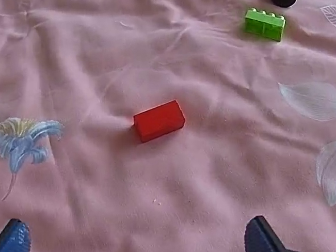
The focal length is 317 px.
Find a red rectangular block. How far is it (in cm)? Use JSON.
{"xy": [158, 121], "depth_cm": 26.2}
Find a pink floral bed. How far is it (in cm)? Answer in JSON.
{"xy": [84, 29], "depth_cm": 36.7}
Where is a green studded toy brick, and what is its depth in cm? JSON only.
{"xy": [263, 24], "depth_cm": 30.4}
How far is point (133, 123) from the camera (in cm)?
28.1
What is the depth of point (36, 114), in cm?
30.4
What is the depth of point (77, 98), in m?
0.307
